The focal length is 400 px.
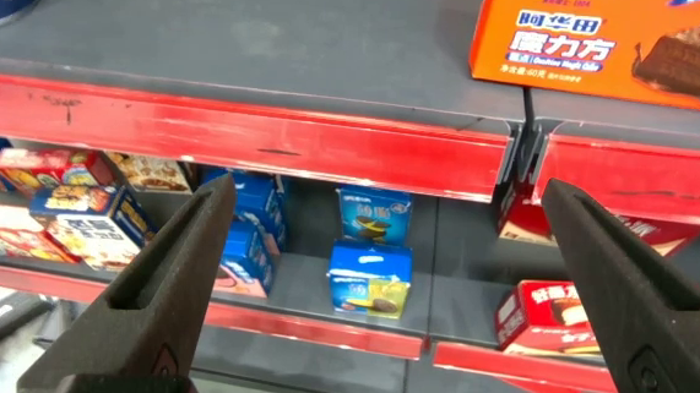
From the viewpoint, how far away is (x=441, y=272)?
0.592 metres

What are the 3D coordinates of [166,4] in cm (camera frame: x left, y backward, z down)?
(13.1, -29.0, -13.8)

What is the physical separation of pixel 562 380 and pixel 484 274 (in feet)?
0.556

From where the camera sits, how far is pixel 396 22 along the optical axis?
0.262 metres

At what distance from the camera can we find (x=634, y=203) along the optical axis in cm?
21.2

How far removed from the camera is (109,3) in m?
0.295

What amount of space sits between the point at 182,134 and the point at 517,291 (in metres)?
0.409

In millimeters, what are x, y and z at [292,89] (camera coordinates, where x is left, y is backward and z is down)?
(32, -227, -60)

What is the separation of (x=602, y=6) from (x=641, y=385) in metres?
0.169

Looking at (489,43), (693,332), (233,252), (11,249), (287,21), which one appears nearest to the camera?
(693,332)

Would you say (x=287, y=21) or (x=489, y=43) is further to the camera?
(x=287, y=21)

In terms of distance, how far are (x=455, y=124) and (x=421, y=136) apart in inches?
0.75

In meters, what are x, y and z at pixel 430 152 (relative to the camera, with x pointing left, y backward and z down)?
(-0.044, -0.217, -0.024)

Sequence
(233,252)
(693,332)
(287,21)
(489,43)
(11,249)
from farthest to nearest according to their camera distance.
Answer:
1. (11,249)
2. (233,252)
3. (287,21)
4. (489,43)
5. (693,332)

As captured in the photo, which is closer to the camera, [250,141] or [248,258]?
[250,141]

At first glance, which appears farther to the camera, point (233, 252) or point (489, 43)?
point (233, 252)

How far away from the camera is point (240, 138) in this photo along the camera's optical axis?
23.8cm

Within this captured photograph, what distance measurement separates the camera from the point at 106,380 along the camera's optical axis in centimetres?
6.2

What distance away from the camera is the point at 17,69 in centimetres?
25.0

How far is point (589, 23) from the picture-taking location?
185 millimetres

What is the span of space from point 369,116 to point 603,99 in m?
0.127

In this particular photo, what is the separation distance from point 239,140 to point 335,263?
26.9 centimetres

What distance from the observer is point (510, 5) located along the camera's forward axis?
0.614 feet
